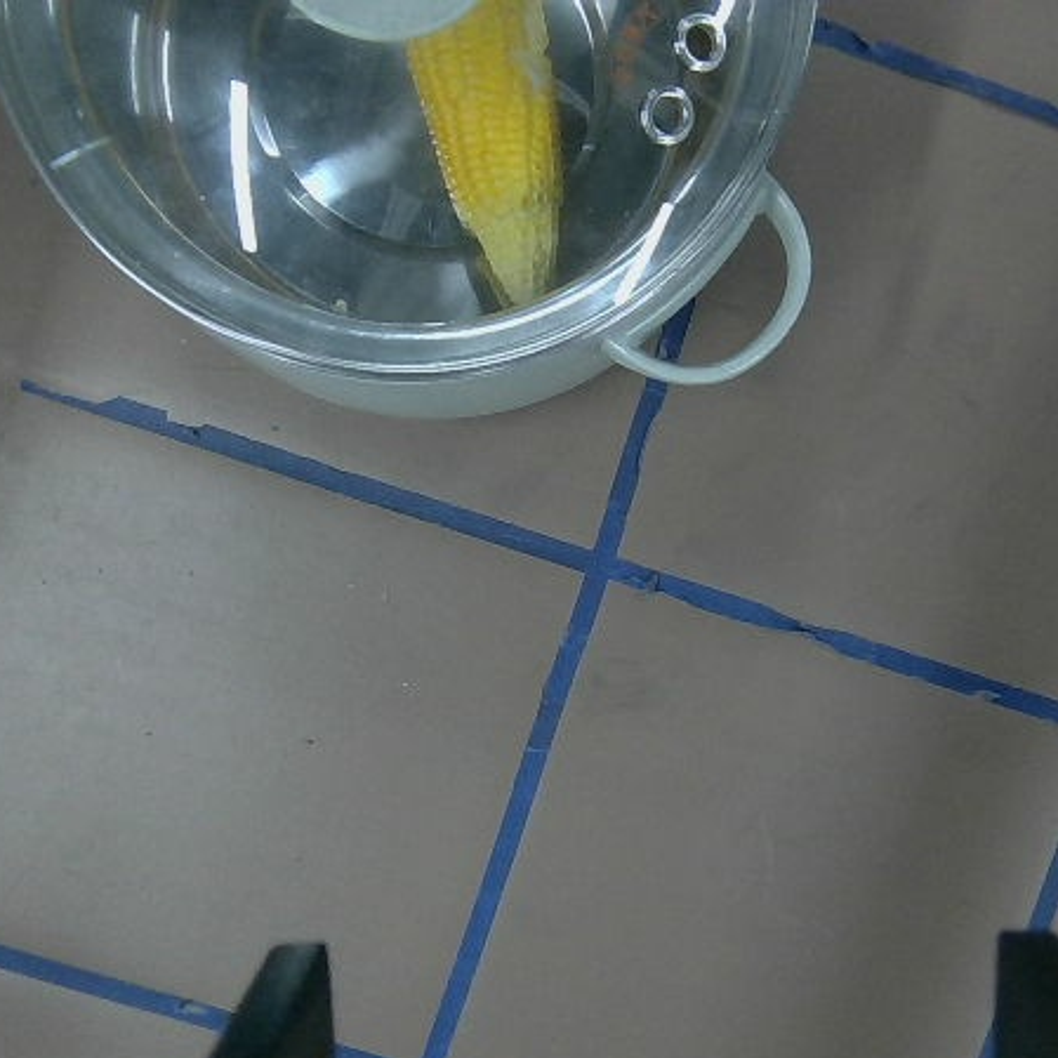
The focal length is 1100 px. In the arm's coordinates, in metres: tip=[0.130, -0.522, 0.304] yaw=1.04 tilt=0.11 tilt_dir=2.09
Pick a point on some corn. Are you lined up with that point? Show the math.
Corn: pixel (484, 81)
Spot straight below the gripper: (568, 689)
Gap right in the picture ≈ -0.027 m
Gap up in the picture ≈ 0.215 m
Picture right, in the arm's axes = (cos(yaw), sin(yaw)) = (cos(1.04), sin(1.04)) = (0.506, 0.862)
Picture up, in the arm's axes = (-sin(yaw), cos(yaw)) = (-0.862, 0.506)
Move = gap right * picture right + gap up * picture up = -0.027 * (0.506, 0.862) + 0.215 * (-0.862, 0.506) = (-0.199, 0.086) m
Goal = tip + move = (0.130, -0.522) + (-0.199, 0.086) = (-0.069, -0.436) m
Length of the move = sqrt((-0.199)^2 + 0.086^2) = 0.217 m
Lined up (within 0.02 m)? 0.217 >= 0.02, so no
